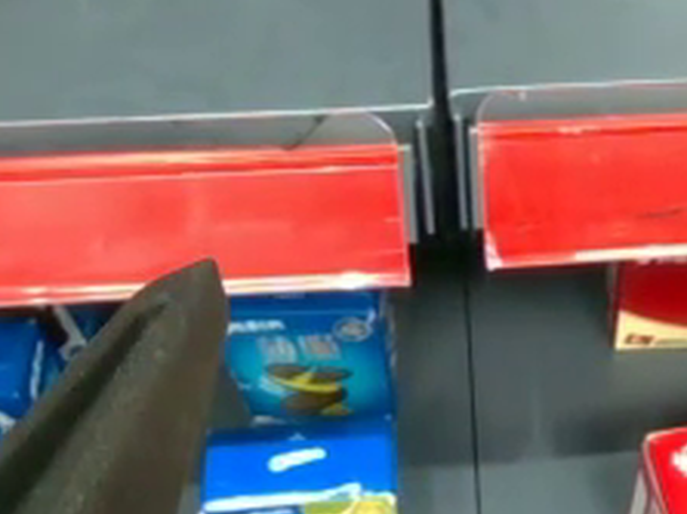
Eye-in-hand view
Of the surface at (497,355) and the surface at (186,60), the lower depth value goes to the surface at (186,60).
Measured from the camera, the surface at (266,355) sits behind the surface at (411,149) by 312 millimetres.
Between the surface at (257,41) and the surface at (408,364), the more distant from the lens is the surface at (408,364).
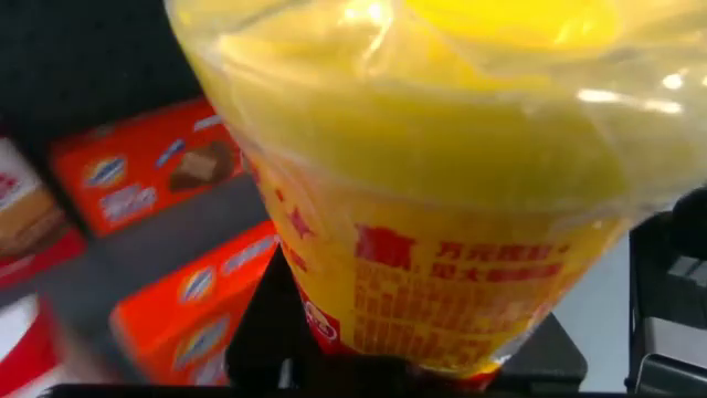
Of the surface at (181,321) and the surface at (146,199), the lower depth value goes to the surface at (181,321).
Measured from the camera, the surface at (191,105) sits behind the surface at (66,144) by 71 millimetres.
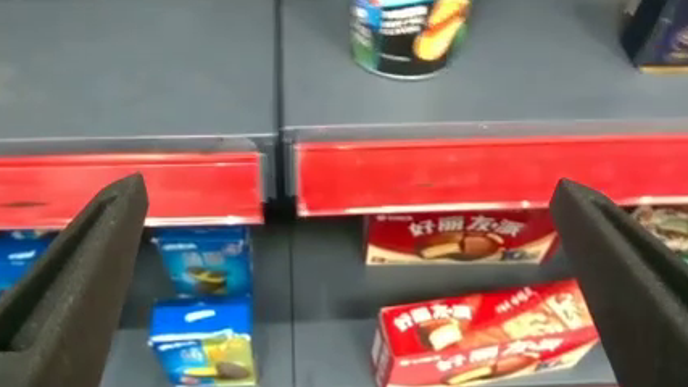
Of the surface at (297,186) and the surface at (619,2), the lower depth value goes to the surface at (297,186).
Measured from the camera, the surface at (129,18) sits behind the surface at (273,155) by 53 millimetres.
